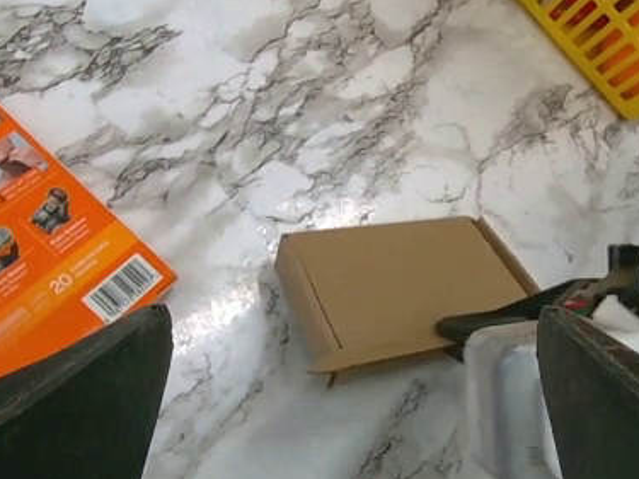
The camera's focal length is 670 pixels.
What's the distance to point [125, 265] from the camera position, in inches? Leave out the unit. Answer: 13.3
I want to know how far point [147, 154] is from the camera. Measure in inches. Leave out the unit. Answer: 15.3
Tell me how far into the scene point [36, 149] sits, measured from the camera. Measure in inches. Leave out the unit. Answer: 13.6
Is the gap between the camera and the paper box at [402, 290] smaller than 9in? Answer: No.
how much further is point [471, 169] than point [271, 328] from the cam
Measure in inches. Leave out the unit. Answer: 3.4
Find the real distance, not the image one, between point [471, 169] and the paper box at [402, 290]. Measure in inches. Leave out the unit. Answer: 5.6
